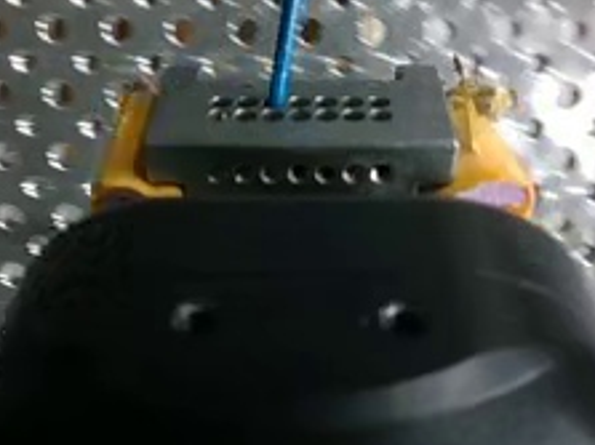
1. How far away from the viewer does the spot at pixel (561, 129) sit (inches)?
10.1 in
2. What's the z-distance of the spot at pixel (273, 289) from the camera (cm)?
8.1 cm
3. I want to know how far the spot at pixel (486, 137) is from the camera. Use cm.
13.1 cm
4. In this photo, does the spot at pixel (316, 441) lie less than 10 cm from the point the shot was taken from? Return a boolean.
True
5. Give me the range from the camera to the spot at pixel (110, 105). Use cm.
25.4 cm
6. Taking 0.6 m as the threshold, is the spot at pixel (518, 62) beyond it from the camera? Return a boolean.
False
